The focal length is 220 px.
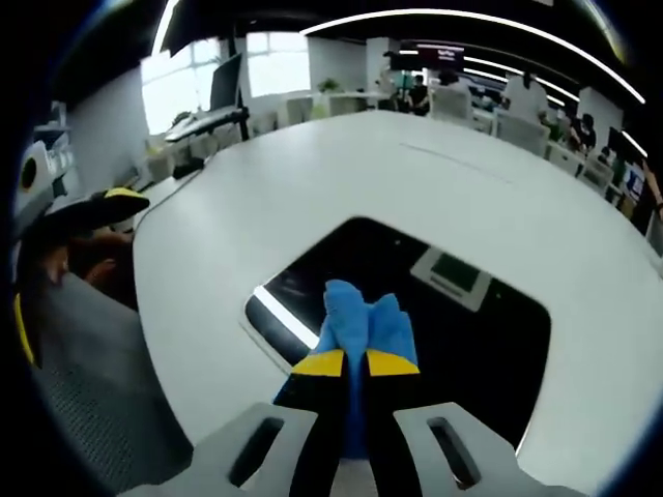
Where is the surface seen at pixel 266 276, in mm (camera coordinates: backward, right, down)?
(-183, -65, 20)

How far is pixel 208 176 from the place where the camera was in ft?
1.272

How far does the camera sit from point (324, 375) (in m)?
0.078

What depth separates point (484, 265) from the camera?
0.591ft

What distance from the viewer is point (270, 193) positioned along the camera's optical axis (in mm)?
296

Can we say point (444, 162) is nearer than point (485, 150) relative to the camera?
Yes

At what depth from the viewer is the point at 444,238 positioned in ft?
0.687

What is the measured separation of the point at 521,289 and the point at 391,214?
164mm

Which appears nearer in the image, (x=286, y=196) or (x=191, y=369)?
(x=191, y=369)

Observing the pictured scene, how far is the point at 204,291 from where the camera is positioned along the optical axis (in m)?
0.171

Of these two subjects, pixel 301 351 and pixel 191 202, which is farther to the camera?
pixel 191 202

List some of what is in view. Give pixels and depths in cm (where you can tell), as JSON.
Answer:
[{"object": "blue cloth", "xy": [363, 316], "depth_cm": 11.8}, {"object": "dark mirror", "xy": [456, 331]}]

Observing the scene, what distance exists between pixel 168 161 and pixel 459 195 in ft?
7.335

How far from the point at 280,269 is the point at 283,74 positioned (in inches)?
215.25

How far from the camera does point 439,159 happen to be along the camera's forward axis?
389 millimetres

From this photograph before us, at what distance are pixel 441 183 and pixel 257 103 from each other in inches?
195.69

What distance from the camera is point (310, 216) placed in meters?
0.245

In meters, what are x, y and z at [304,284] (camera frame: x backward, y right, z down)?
(-0.170, -0.030, 0.024)
